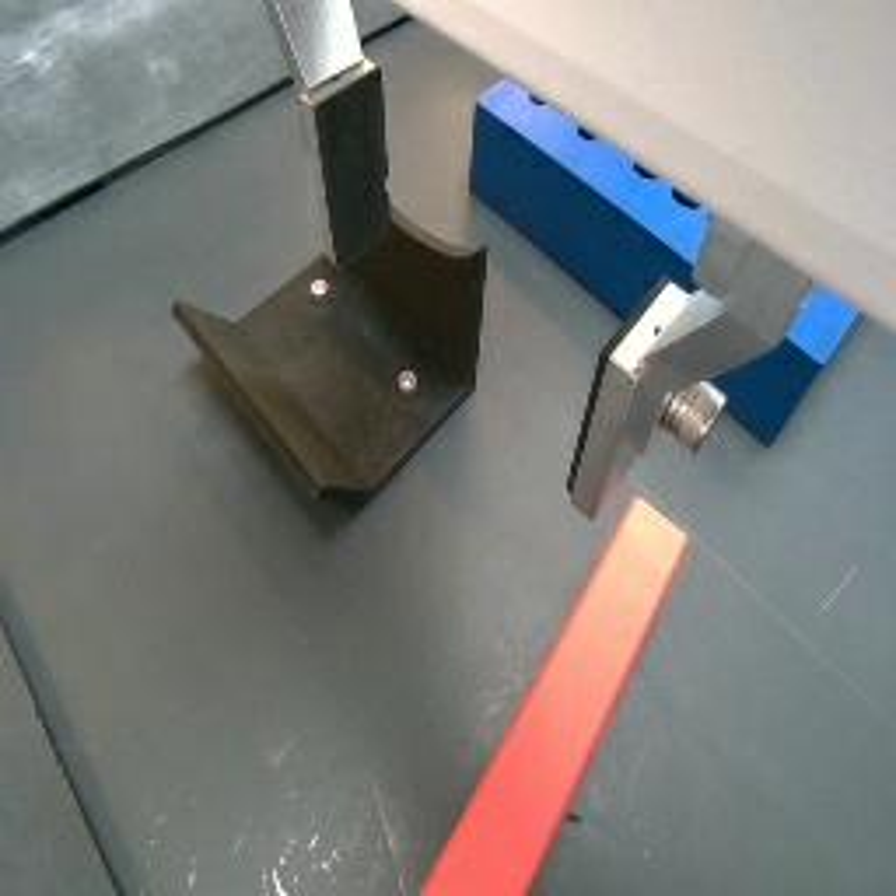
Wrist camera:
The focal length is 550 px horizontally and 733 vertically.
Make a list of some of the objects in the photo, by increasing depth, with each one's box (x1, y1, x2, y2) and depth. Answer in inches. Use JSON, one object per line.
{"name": "red bar", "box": [424, 497, 686, 896], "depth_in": 6.8}
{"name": "black plastic bracket", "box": [172, 210, 486, 497], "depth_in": 11.7}
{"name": "blue block with holes", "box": [472, 80, 858, 444], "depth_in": 12.0}

